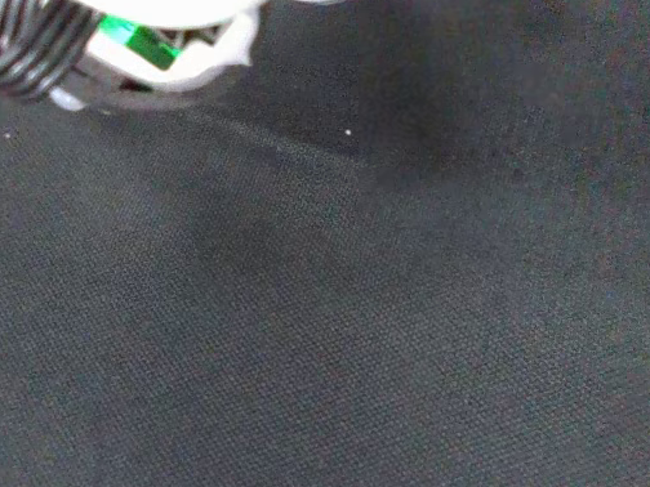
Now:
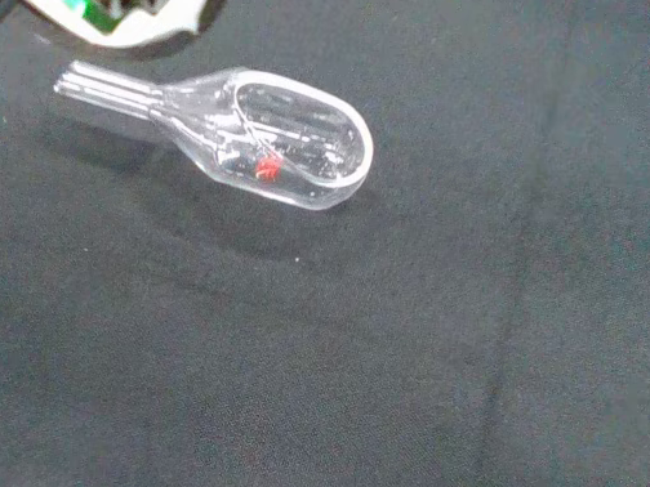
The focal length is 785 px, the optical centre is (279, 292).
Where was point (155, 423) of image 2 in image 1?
[118, 416]
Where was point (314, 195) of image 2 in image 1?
moved
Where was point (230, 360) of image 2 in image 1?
[242, 304]
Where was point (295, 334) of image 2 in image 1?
[351, 256]
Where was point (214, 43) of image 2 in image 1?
out of view
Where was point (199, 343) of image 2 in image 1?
[191, 279]
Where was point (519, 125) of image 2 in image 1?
out of view
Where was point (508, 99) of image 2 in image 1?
out of view
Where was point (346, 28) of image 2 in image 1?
out of view
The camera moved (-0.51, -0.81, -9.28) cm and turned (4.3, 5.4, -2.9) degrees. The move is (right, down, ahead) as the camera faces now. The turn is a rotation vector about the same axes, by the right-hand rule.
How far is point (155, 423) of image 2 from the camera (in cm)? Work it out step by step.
Same point in image 1: (118, 416)
Lens distortion: small
Without the rotation = (118, 416) rotated by (-4.3, -5.4, 2.9) degrees = (28, 471)
Disparity in x = 28 - 155 = -127 px
Pixels from centre = 28 - 279 = -251 px
Depth = (focal length · move right - pixels from centre · move ahead) / disparity = (785 · (-0.51) - (-251) · (-9.28)) / (-127) = (-400.35 - 2329.28) / (-127) = -2729.63 / (-127) = 21.5 cm
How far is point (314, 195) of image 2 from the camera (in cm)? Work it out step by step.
Same point in image 1: it moved, so can't triangulate
Depth by eye ≈ 25.2 cm
